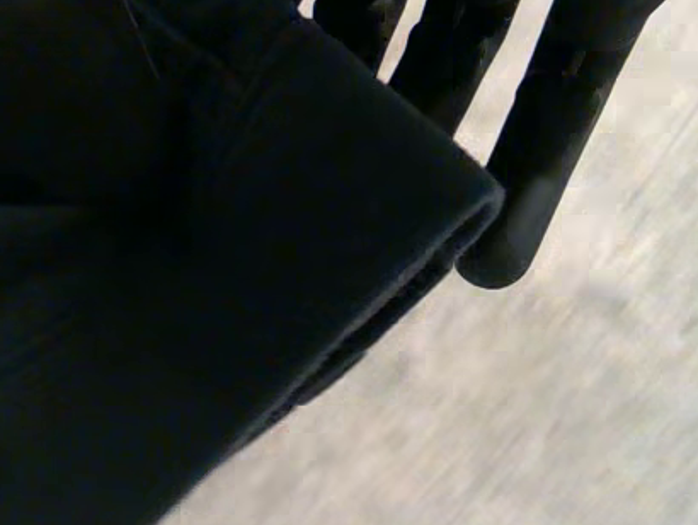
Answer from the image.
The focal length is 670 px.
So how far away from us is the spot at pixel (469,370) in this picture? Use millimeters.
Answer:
It's about 630 millimeters away.
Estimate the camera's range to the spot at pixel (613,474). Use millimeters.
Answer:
Around 607 millimeters.
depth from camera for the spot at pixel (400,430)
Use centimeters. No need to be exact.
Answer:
Somewhere near 63 centimeters.
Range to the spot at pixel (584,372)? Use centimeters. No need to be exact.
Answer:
That's 62 centimeters.
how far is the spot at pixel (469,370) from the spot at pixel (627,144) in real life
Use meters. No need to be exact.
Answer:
I get 0.25 meters.
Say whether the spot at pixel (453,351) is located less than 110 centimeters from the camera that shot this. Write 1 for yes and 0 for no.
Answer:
1
